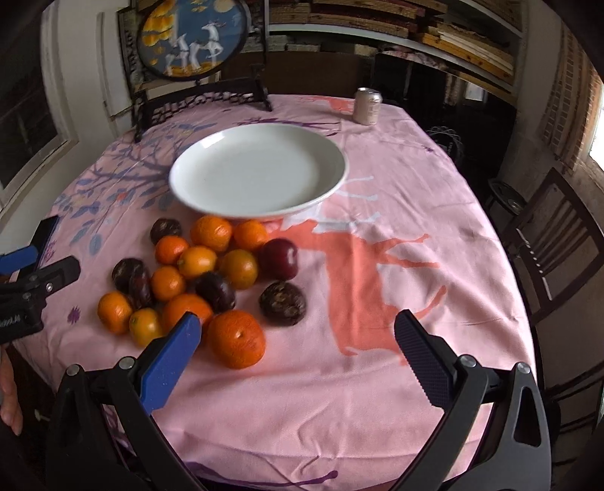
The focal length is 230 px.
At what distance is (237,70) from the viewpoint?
0.995 m

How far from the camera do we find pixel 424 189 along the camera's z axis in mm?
322

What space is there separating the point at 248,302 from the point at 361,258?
12.3cm

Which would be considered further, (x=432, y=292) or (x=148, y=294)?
(x=432, y=292)

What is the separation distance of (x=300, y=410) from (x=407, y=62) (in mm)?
3095

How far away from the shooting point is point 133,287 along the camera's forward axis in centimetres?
16.7

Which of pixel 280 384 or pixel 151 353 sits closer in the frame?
pixel 151 353

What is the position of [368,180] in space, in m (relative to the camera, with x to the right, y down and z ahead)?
(0.105, -0.100, 0.330)

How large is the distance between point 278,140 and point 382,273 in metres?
0.294

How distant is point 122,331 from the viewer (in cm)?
16.0

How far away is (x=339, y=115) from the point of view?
0.529 m

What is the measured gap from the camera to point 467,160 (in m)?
1.052

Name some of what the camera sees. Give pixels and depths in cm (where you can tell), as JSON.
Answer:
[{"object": "empty white plate", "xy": [256, 176], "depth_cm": 32.2}, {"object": "drink can", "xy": [368, 105], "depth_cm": 45.8}, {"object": "wooden chair", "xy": [547, 241]}, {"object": "red plum", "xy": [278, 259], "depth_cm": 20.2}]

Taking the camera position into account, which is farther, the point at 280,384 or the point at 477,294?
the point at 477,294

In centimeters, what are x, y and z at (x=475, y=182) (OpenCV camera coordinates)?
(112.5, -40.7, 112.0)

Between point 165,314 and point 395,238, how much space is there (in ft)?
0.801

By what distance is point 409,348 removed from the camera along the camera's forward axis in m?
0.089

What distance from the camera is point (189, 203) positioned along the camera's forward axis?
24.0 centimetres
